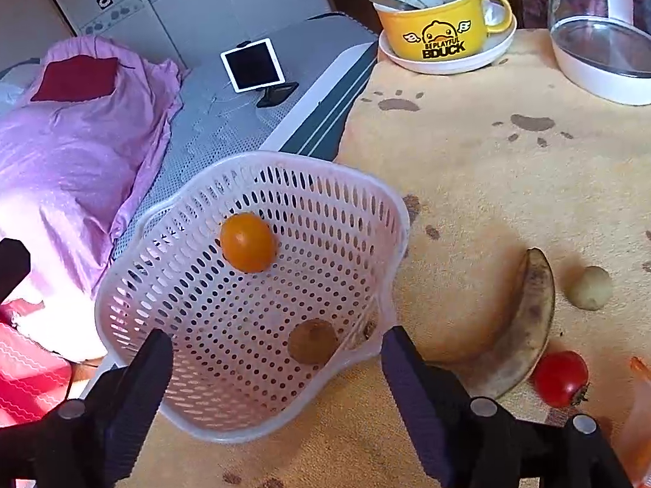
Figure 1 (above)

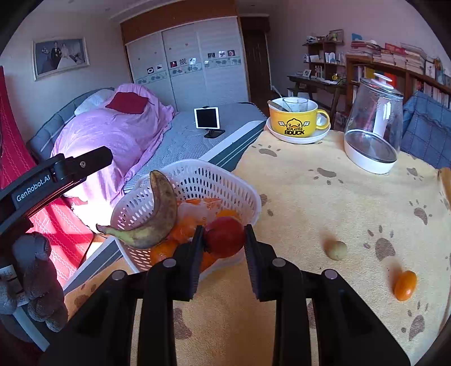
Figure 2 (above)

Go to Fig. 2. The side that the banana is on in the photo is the left.
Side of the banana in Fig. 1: right.
